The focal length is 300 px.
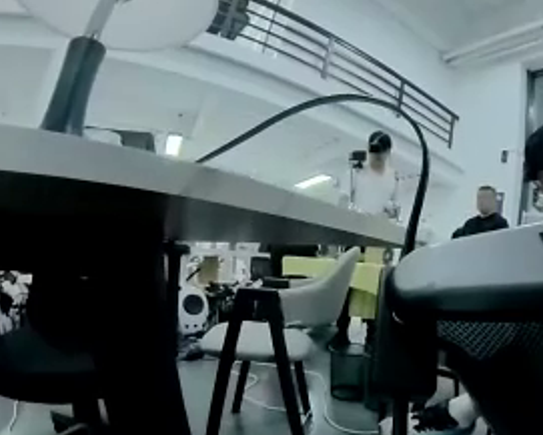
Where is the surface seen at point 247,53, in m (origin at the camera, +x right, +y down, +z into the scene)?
(-0.323, -1.691, 3.270)

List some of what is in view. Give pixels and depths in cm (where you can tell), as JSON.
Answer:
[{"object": "dark inline switch", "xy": [397, 327], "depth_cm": 10.1}, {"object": "black cord", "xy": [425, 163]}, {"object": "stool", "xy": [255, 339], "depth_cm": 89.0}]

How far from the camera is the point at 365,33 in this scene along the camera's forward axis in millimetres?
4098

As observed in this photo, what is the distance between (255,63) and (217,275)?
2207mm

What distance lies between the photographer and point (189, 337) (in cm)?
241.2

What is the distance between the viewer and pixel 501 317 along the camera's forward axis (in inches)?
3.21

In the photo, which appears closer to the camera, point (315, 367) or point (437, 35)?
point (315, 367)

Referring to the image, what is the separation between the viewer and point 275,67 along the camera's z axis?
337.8 centimetres

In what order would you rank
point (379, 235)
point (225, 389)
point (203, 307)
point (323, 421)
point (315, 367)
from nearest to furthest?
point (379, 235), point (225, 389), point (323, 421), point (315, 367), point (203, 307)

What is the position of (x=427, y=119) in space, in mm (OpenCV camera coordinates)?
(2289, -1666, 4400)

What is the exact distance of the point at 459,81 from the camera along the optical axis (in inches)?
183.74

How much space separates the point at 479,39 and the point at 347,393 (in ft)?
18.374

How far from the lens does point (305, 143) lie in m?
4.270

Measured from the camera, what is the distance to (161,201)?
0.510 ft

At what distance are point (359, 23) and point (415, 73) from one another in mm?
1147

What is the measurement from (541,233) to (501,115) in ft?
17.166

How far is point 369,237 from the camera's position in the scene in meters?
0.218

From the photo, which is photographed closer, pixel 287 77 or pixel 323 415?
pixel 323 415
